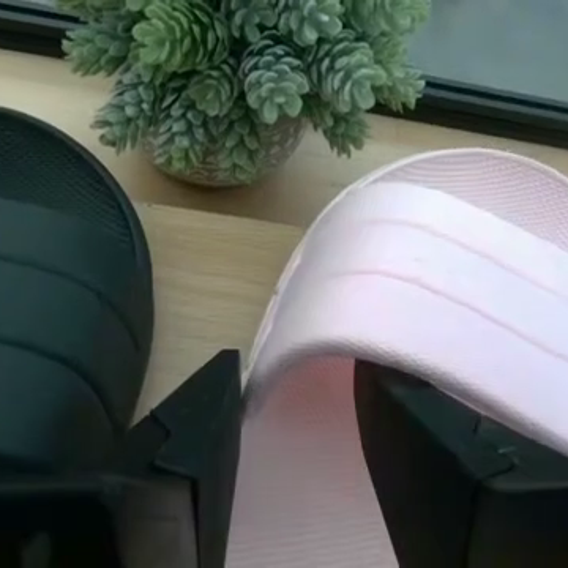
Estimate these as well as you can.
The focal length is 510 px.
toward the small potted plant near (240, 71), the camera-relative depth direction for the pink slide near (475, 300): farther
In the frame, the pink slide near (475, 300) relative to the small potted plant near (240, 71) is on the right.
Toward the small potted plant near (240, 71), the pink slide near (475, 300) must move in the image in this vertical direction: up.
